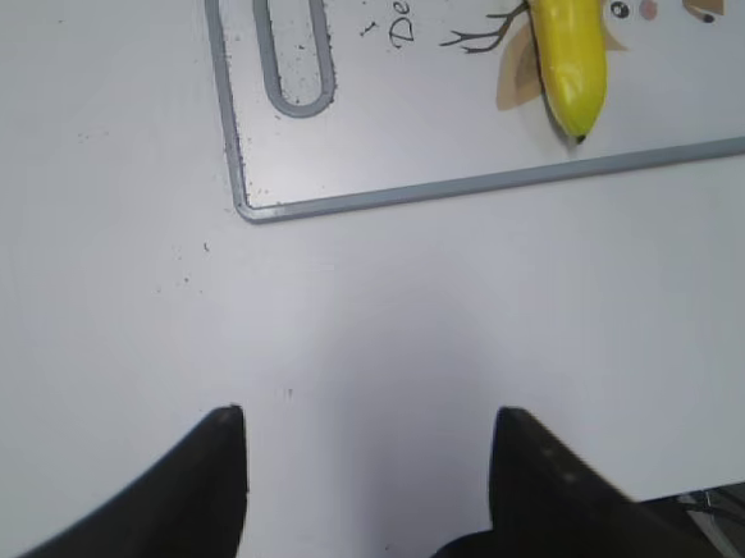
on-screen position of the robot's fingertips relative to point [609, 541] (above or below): Above.
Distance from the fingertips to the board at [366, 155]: 267 mm.
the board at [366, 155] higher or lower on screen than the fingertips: Higher.
